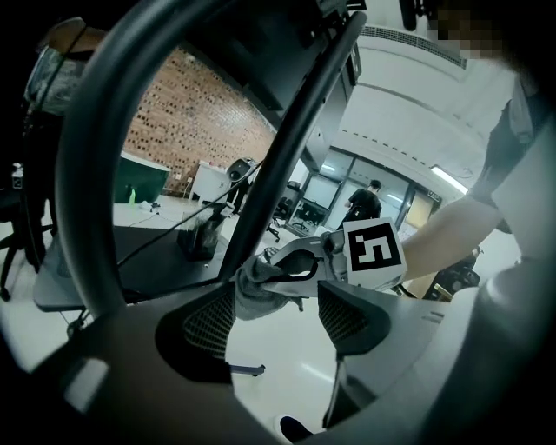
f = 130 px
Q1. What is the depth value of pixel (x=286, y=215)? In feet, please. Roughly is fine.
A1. Looks like 8 feet.

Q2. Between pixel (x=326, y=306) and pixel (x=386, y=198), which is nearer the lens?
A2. Pixel (x=326, y=306), I think.

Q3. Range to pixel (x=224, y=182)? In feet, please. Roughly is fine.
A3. Close to 8 feet.

